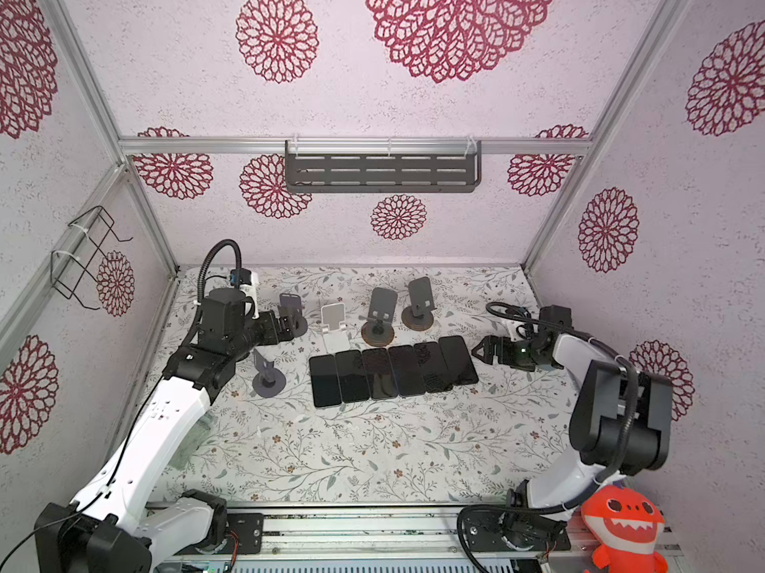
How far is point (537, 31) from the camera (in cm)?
77.9
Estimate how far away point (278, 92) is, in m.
0.87
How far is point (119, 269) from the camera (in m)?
0.99
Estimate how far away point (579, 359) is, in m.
0.61
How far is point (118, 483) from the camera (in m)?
0.42
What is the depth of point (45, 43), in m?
0.73
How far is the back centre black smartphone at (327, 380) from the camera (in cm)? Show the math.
Opposite edges: (327, 353), (327, 408)
Real size ≈ 14.9 cm
Apparent size = 408 - 353 = 55 px
Focal length ≈ 380 px
Depth = focal length · real size / apparent size = 380 · 14.9 / 55 = 102.9 cm
